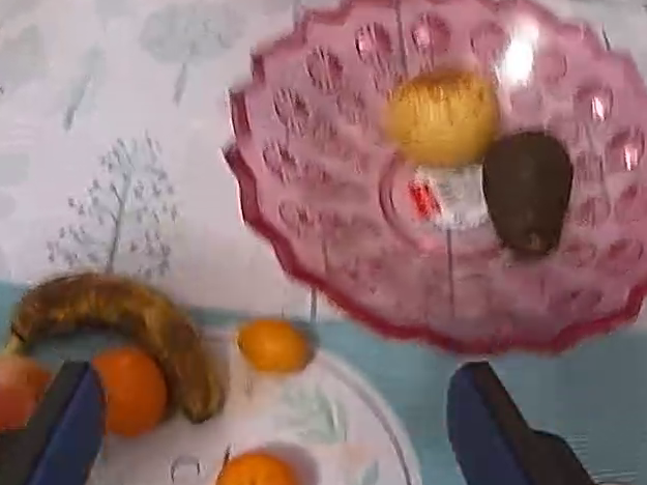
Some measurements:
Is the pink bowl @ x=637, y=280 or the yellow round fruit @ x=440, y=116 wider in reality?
pink bowl

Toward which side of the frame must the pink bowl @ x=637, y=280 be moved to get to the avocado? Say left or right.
left

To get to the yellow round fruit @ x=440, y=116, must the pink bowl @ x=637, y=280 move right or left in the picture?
left

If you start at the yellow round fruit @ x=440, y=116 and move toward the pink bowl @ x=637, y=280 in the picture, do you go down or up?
down

